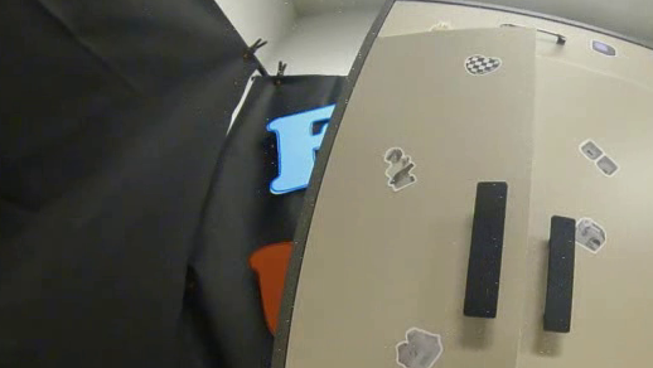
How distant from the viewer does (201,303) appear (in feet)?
2.466

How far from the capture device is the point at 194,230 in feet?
2.673

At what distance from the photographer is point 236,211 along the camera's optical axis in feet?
2.667

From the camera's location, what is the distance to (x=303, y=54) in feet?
5.989

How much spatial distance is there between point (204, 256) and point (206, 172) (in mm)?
212

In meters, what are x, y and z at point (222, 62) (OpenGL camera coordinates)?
(-0.275, 0.345, -0.935)

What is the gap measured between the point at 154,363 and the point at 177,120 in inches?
20.75

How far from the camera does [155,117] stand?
2.428 ft

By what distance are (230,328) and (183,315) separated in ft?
0.357

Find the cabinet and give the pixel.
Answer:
(483,301)

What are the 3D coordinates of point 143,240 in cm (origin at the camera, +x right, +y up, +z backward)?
(-35.3, -8.6, -71.2)

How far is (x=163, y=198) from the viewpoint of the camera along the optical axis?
0.770 m

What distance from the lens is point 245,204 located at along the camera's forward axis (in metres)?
0.815

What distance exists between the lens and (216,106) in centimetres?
92.7
